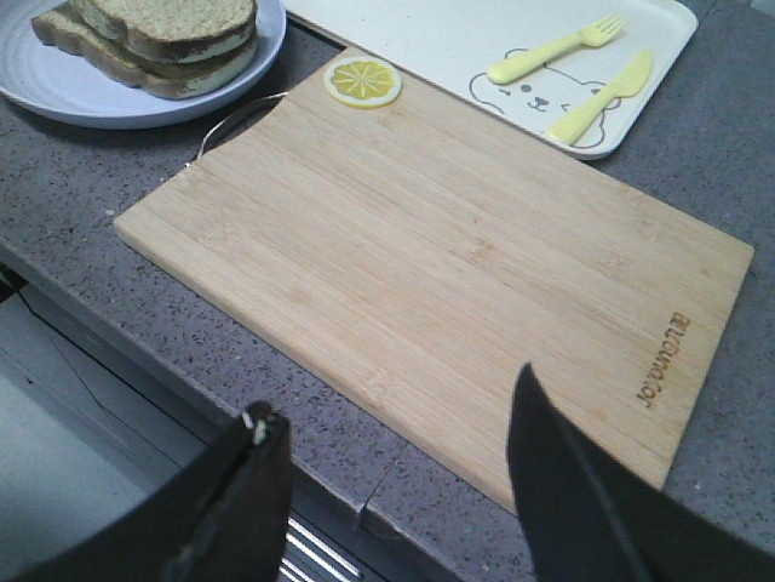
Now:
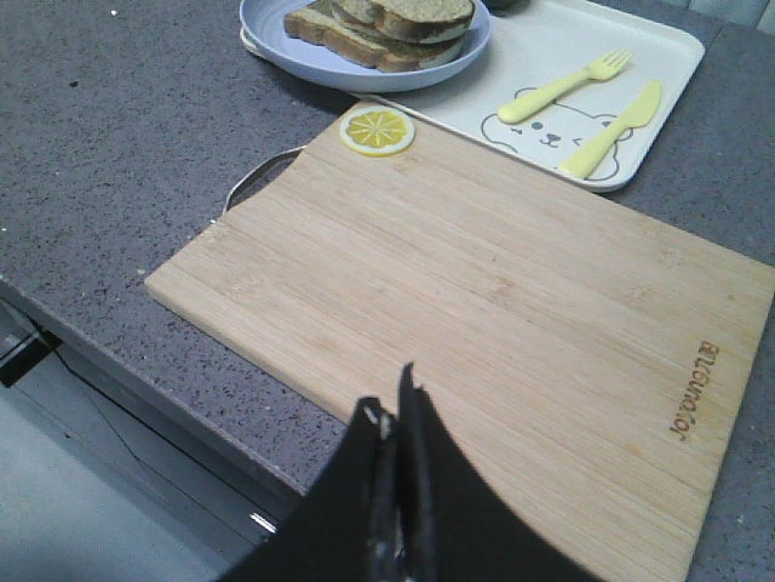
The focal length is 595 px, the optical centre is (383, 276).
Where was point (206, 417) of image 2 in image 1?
[174, 364]
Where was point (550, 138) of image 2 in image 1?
[538, 102]
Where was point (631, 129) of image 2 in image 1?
[619, 98]
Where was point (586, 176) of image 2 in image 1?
[572, 143]
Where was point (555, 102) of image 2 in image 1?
[545, 65]
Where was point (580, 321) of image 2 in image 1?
[556, 287]
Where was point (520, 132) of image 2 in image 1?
[508, 94]
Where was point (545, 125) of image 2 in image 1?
[534, 88]
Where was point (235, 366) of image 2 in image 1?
[206, 314]
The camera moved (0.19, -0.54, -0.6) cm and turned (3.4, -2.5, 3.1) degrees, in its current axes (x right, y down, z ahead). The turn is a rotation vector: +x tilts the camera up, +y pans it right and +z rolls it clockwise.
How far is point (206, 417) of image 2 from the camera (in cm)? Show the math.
In image 1: (174, 364)
Lens distortion: small
Without the rotation = (174, 364) rotated by (-3.4, 2.5, -3.1) degrees = (207, 409)
Shift in y = 409 - 417 = -8 px, too small to triangulate
Depth by eye ≈ 32.8 cm
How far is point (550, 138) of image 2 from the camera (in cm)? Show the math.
In image 1: (538, 102)
Lens distortion: small
Without the rotation = (538, 102) rotated by (-3.4, 2.5, -3.1) degrees = (555, 129)
Shift in y = 129 - 138 = -9 px, too small to triangulate
Depth by eye ≈ 48.9 cm
